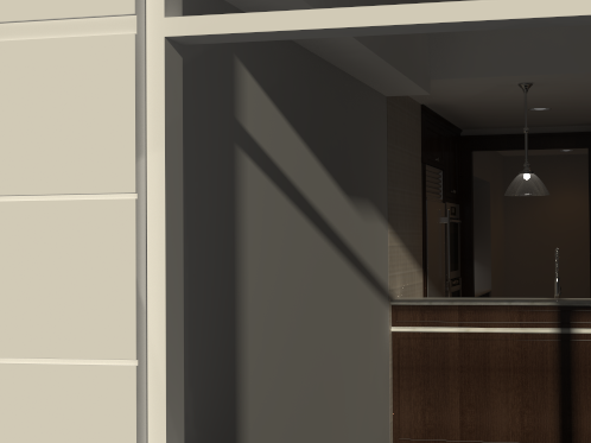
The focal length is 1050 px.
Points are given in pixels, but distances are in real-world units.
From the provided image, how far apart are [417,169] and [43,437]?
5091 millimetres

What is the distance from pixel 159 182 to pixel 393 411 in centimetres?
412

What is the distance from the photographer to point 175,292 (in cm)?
354

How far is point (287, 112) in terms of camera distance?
5047mm

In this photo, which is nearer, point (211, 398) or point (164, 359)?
point (164, 359)

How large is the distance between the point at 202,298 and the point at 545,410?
11.9ft

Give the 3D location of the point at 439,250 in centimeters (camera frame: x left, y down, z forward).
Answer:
(-126, 25, 907)

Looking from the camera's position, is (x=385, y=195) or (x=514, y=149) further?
(x=514, y=149)

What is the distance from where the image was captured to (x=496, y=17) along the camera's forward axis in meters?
3.18

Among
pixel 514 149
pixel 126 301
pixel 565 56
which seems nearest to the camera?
pixel 126 301

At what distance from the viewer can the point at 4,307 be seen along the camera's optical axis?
355cm

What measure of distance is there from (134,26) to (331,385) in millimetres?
2836

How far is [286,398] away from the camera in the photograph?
497cm

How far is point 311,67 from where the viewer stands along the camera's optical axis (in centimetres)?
544

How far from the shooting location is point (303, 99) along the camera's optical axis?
208 inches

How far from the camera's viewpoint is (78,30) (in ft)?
11.5

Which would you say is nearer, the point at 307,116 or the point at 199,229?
the point at 199,229

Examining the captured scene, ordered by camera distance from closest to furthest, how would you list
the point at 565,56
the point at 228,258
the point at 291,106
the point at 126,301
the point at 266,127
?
1. the point at 126,301
2. the point at 228,258
3. the point at 266,127
4. the point at 291,106
5. the point at 565,56

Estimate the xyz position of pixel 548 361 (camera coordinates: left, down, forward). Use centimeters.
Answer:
(-168, 93, 687)

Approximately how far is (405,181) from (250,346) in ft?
11.3

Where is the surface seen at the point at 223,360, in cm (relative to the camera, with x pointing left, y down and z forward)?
(28, 55, 422)

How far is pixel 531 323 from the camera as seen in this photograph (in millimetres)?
6900

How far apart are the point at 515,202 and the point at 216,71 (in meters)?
10.0
